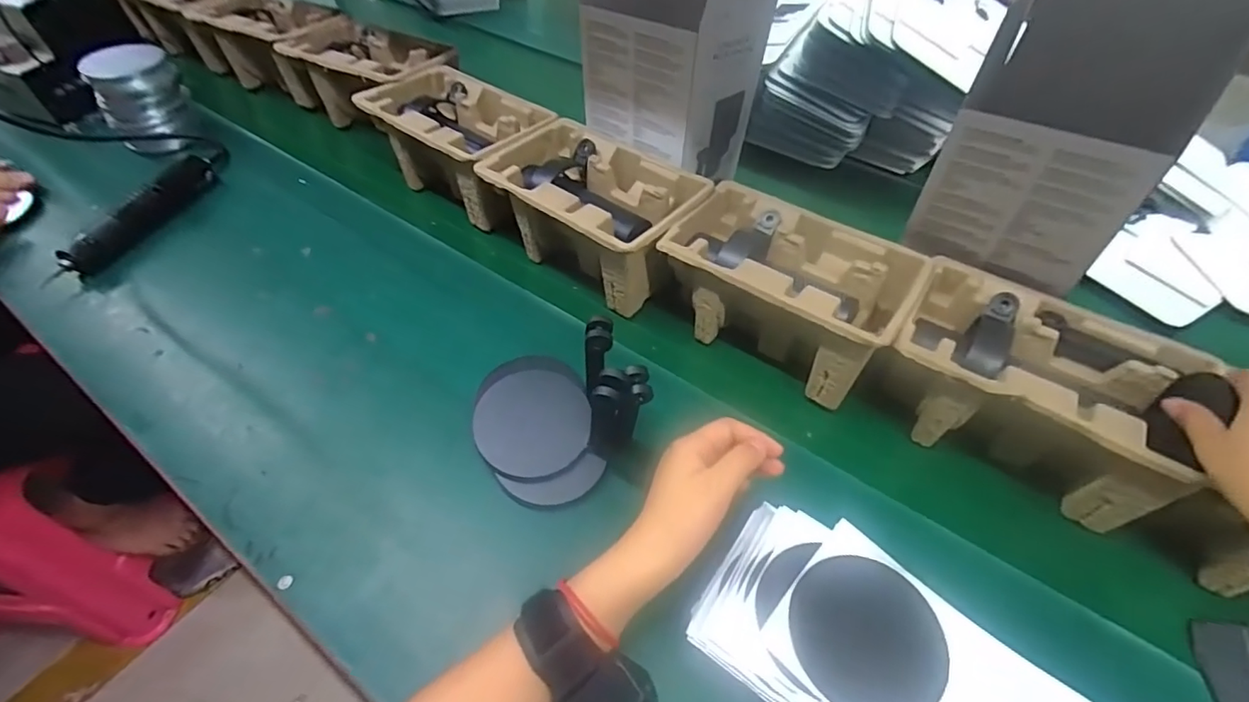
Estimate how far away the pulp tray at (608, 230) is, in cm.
61.1
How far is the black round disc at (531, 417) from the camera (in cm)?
46.4
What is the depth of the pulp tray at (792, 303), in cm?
54.0
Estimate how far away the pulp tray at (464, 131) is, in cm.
69.9
